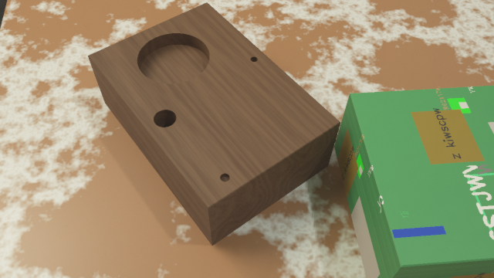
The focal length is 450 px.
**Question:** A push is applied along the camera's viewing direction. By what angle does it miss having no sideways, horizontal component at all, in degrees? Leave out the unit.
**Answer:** 36

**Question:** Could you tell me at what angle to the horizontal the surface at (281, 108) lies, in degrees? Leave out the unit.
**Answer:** 0

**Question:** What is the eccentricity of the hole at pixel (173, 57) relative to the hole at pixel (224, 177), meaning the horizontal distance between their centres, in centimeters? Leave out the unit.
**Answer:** 11.1

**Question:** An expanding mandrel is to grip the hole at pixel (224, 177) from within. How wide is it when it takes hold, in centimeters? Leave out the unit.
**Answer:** 0.6

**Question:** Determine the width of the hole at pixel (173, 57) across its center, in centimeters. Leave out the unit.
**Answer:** 5.3

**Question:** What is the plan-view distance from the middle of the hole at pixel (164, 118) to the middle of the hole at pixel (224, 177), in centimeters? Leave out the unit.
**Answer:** 6.1

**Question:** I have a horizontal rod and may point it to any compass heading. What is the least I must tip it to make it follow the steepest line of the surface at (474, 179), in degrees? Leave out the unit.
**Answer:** 0

